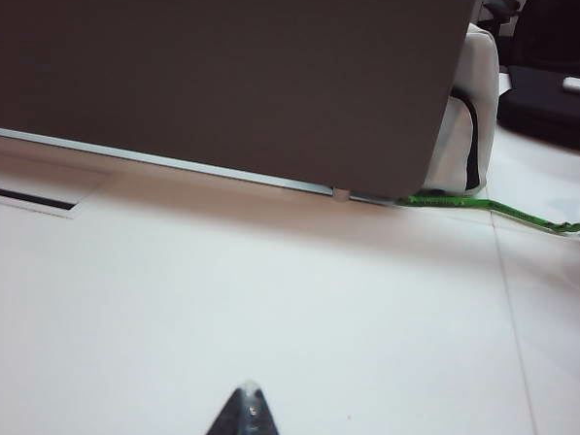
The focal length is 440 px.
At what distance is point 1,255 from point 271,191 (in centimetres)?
32.4

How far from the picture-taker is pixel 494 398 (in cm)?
37.5

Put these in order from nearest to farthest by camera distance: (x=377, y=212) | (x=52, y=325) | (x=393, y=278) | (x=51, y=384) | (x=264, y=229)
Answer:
(x=51, y=384) → (x=52, y=325) → (x=393, y=278) → (x=264, y=229) → (x=377, y=212)

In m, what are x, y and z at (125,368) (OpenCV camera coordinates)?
(-0.138, 0.127, 0.374)

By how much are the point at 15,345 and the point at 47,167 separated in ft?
1.030

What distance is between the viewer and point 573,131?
79.2 cm

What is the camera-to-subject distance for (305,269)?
1.606 ft

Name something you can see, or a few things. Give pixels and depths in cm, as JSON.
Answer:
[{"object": "green strap", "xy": [497, 208], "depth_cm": 61.0}]

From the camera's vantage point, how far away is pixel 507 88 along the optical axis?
3.143 ft

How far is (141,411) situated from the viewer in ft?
1.132

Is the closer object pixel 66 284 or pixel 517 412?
pixel 517 412

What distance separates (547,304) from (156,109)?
0.516m

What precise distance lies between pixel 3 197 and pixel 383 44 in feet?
1.617

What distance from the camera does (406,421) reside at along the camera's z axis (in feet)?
1.156

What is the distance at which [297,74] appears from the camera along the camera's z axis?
1.667 ft

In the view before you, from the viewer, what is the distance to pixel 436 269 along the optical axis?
0.505 metres

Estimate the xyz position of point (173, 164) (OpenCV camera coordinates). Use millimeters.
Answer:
(-173, -79, 655)
